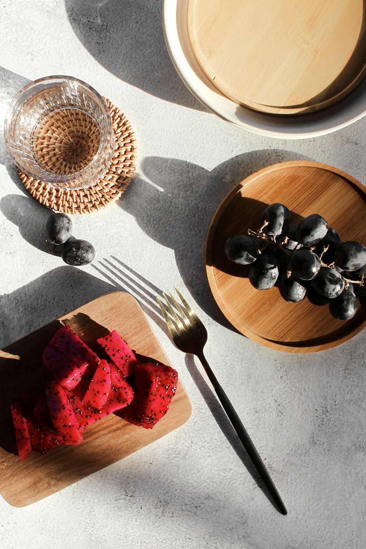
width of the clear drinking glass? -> 85 millimeters
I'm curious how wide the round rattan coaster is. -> 86 millimeters
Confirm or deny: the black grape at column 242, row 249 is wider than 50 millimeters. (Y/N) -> N
